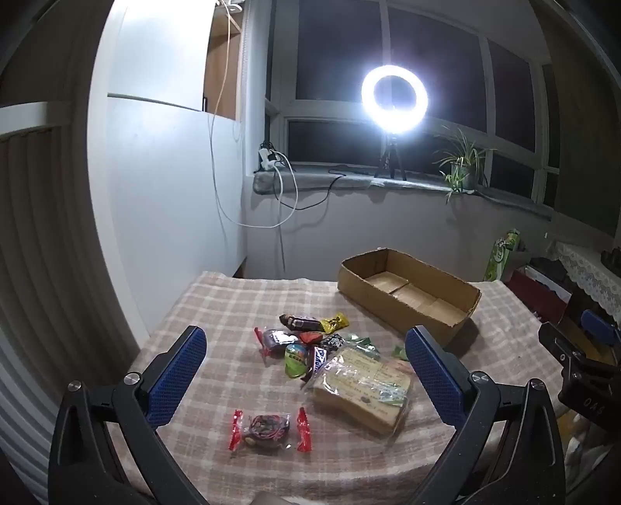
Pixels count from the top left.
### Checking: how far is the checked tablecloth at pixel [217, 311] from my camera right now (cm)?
41.4

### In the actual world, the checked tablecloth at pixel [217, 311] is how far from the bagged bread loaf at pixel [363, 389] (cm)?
29.5

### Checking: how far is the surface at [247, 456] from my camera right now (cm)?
18.2

